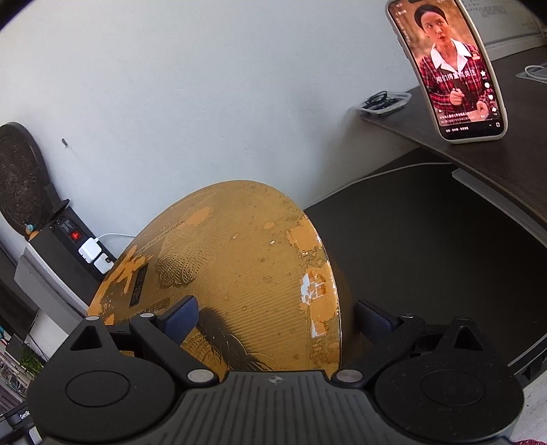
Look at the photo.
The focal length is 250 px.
Q1. Of the spot at (x=361, y=112) and the spot at (x=403, y=241), which lies nearer to the camera? Tell me briefly.
A1. The nearer one is the spot at (x=403, y=241).

Q2. Tell me how far it is between the spot at (x=232, y=145) and the dark desk at (x=427, y=246). I need it in cm. No need to be exact. Tell me briefly.
A2. They're about 41 cm apart.

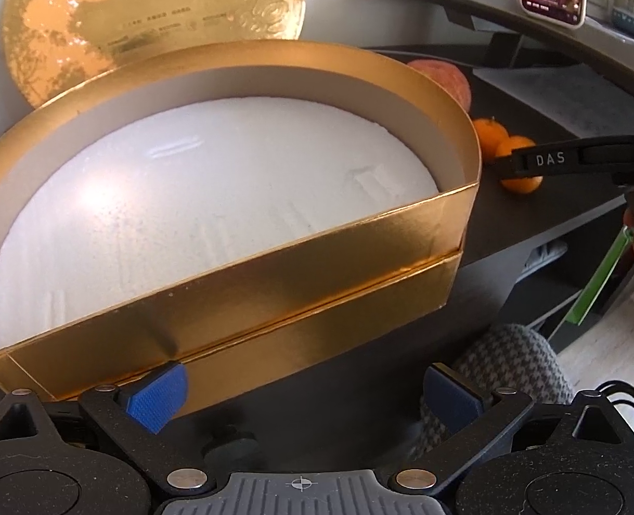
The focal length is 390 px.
Q3. Of the spot at (x=109, y=447) and the spot at (x=152, y=382), which lies nearer to the camera? Tell me briefly.
A3. The nearer one is the spot at (x=109, y=447).

Q4. Tell me how far it is between the spot at (x=152, y=382) and the spot at (x=565, y=220). I need it in cm. No need to be exact. Tell me briefly.
A4. They're about 32 cm apart.

